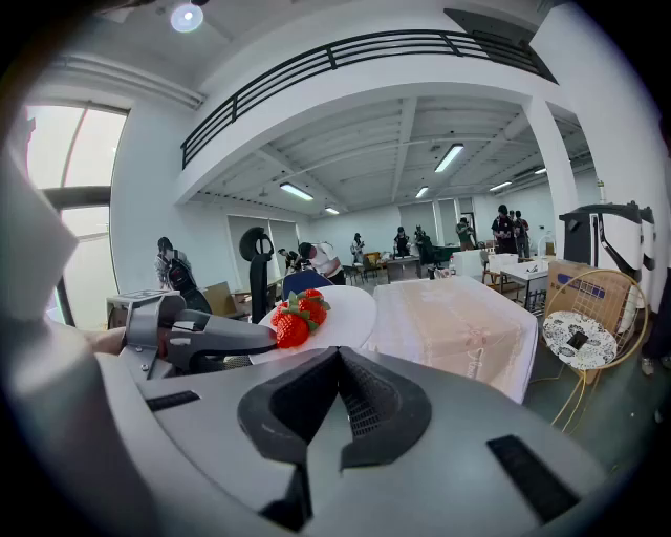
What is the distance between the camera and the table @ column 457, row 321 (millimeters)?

466 mm.

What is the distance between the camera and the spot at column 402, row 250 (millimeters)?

3964 mm.

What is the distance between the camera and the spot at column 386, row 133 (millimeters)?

1974 mm.

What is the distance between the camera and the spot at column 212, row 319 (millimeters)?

128 mm.

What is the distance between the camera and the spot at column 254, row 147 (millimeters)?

1500 mm.

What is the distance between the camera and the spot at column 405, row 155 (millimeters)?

2505 mm.

